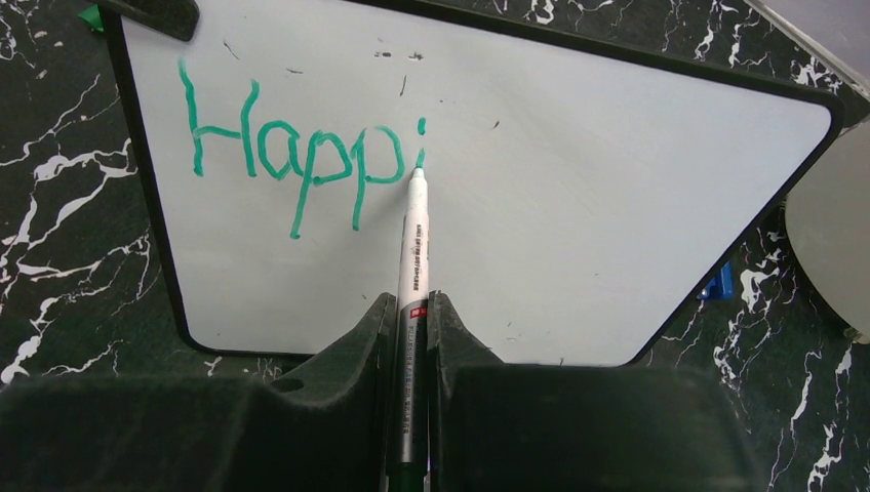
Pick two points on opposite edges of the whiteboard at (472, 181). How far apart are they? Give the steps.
Actual size ≈ 28.0 cm
Endpoints: (148, 170), (776, 193)
Size in pixels = √((776 − 148)² + (193 − 170)²) = 628 px
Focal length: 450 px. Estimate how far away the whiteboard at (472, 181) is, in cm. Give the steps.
Distance from the camera = focal length × actual size ÷ size in pixels = 450 × 28.0 ÷ 628 = 20.1 cm
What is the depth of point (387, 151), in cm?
18.8
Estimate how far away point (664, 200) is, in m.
0.206
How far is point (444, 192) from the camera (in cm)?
20.3
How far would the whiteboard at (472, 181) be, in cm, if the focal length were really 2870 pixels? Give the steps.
Distance from the camera = focal length × actual size ÷ size in pixels = 2870 × 28.0 ÷ 628 = 128.0 cm
